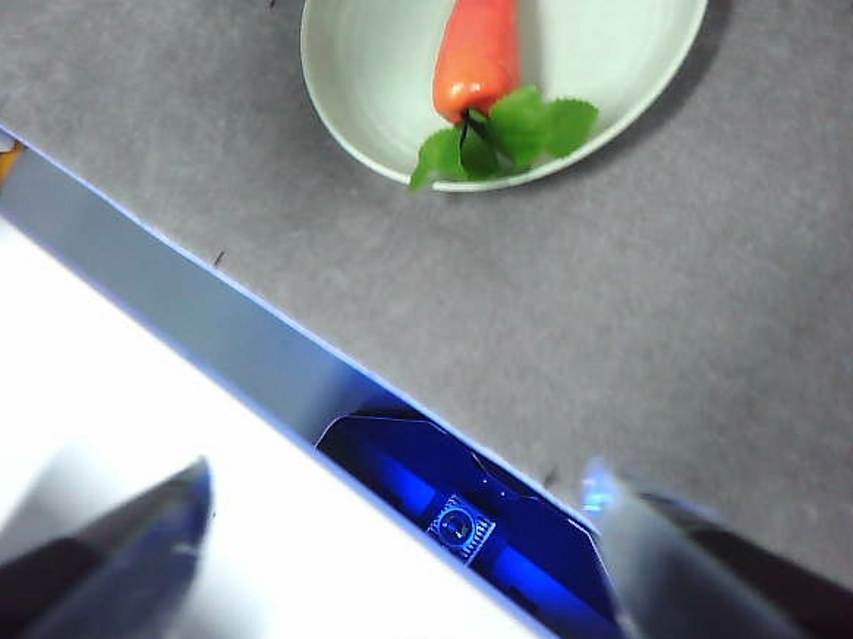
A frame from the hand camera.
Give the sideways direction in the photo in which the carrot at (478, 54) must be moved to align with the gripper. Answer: left
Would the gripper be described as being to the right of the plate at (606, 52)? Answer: no
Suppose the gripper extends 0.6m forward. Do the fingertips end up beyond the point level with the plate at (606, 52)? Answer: yes
